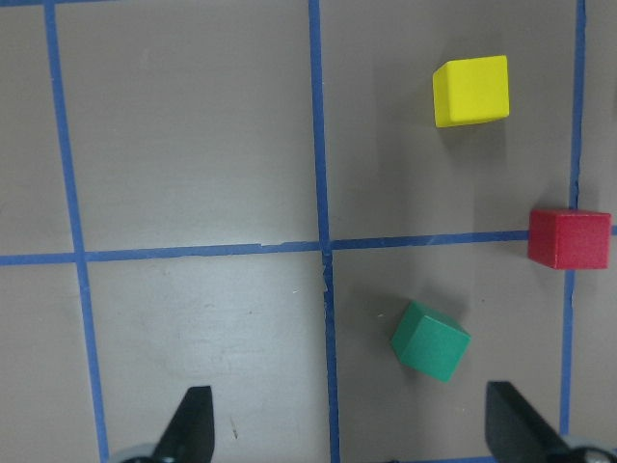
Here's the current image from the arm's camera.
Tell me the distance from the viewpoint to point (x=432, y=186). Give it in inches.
16.9
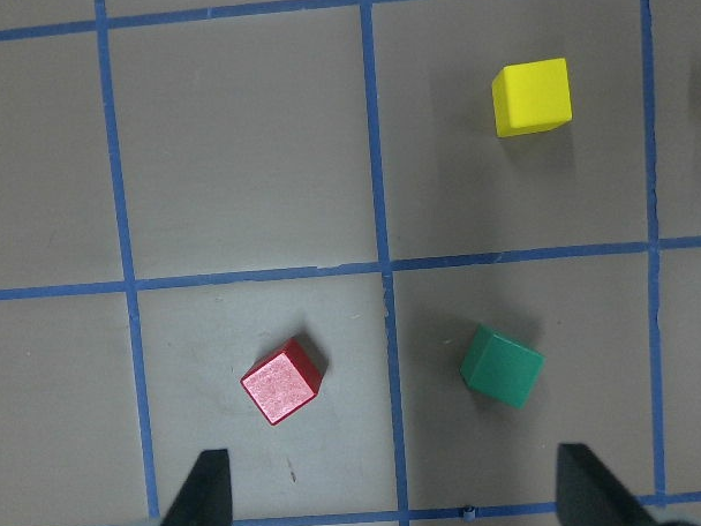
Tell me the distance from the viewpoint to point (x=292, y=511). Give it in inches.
20.1
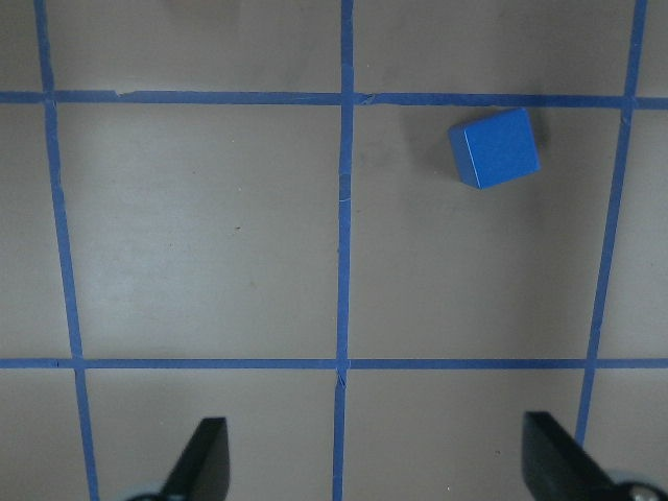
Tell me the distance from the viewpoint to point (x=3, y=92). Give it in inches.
15.6
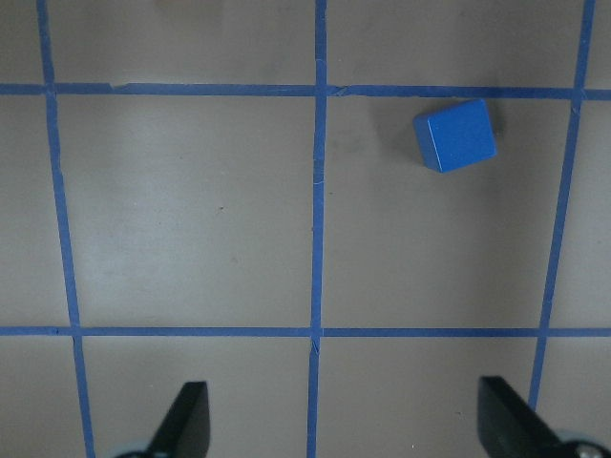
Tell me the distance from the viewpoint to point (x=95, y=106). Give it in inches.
15.9
